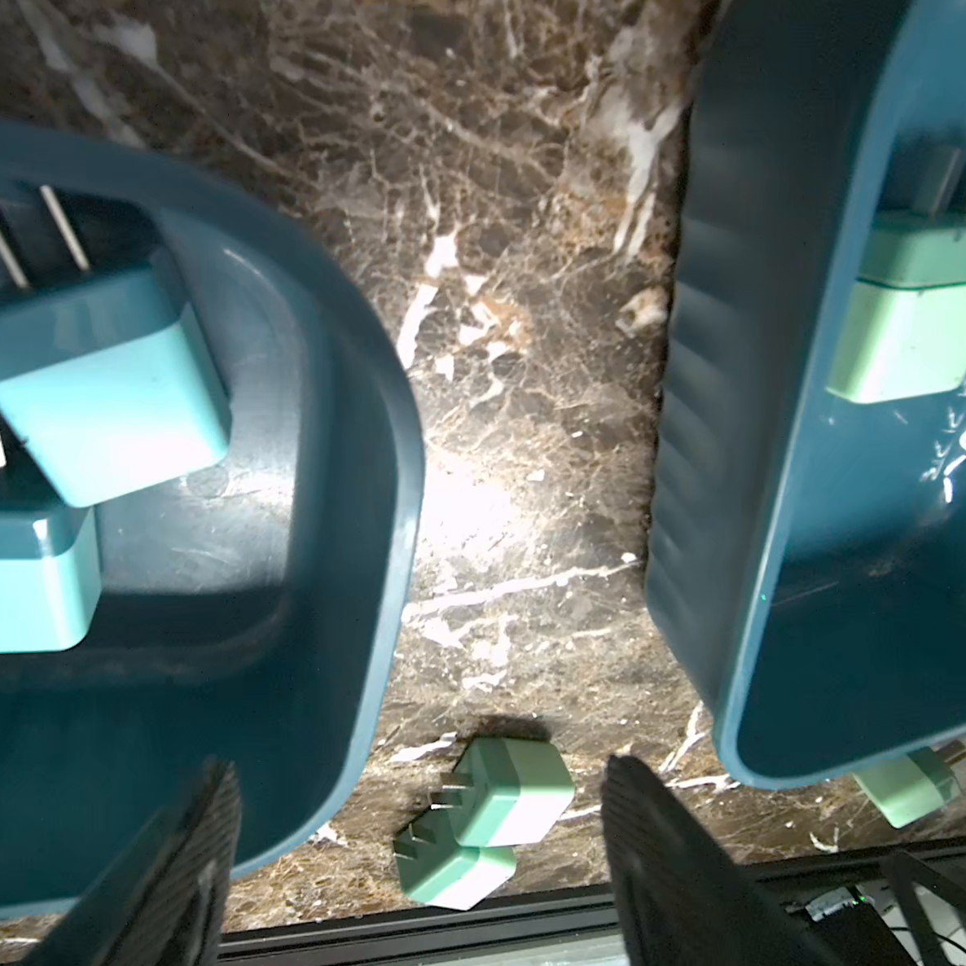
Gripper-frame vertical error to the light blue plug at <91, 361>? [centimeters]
5.7 centimetres up
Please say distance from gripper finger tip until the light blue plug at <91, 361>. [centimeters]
~9.9 centimetres
